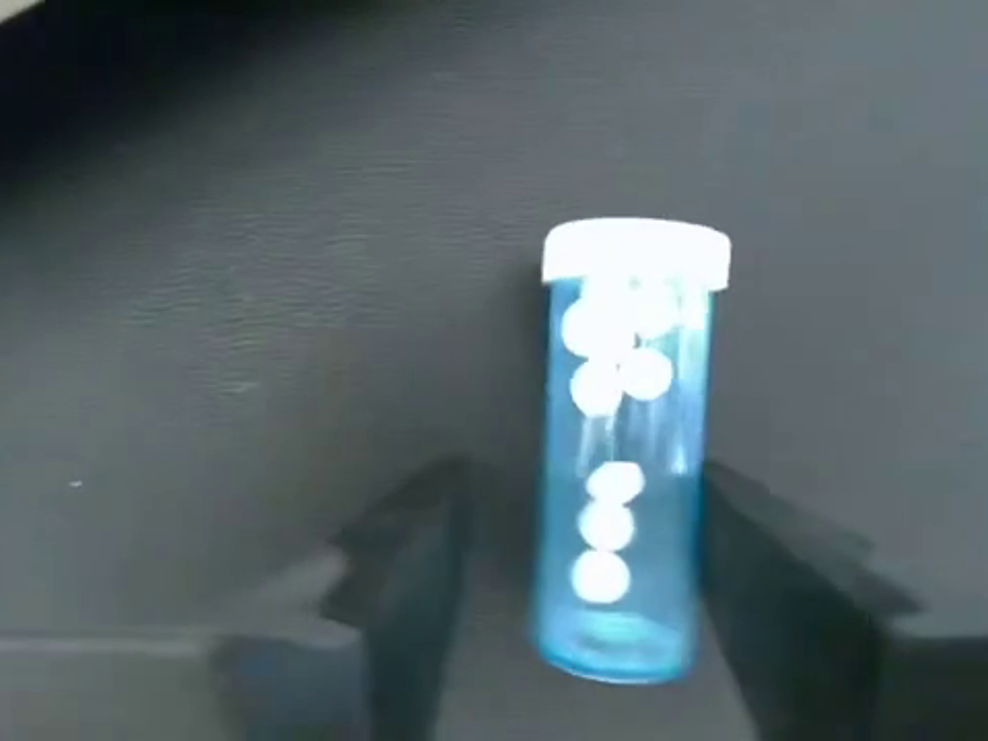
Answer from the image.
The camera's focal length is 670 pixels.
Give an estimate of the overall length of the teal-blue bottle. [cm] Return JSON.
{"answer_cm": 6.0}
To pick up the teal-blue bottle, how wide is it across (cm)? Return JSON.
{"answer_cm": 2.2}
